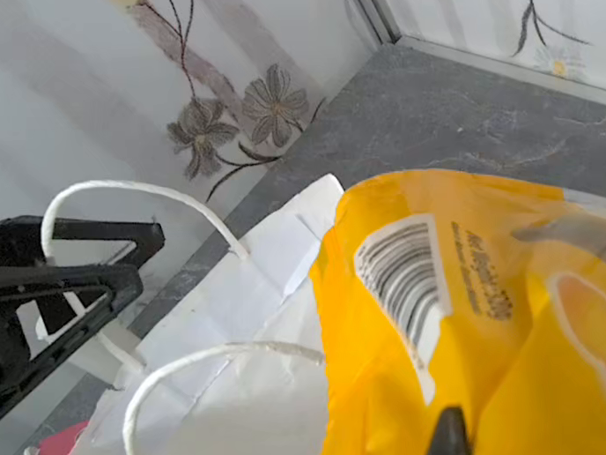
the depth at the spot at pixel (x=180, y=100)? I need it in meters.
~0.806 m
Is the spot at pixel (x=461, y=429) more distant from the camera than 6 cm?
yes
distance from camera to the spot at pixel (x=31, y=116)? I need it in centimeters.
~72.5 cm
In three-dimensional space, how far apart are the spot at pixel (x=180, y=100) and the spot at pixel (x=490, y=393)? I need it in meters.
~0.755 m
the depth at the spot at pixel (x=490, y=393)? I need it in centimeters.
~9.3 cm
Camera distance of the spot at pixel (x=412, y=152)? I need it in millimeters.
~738 mm
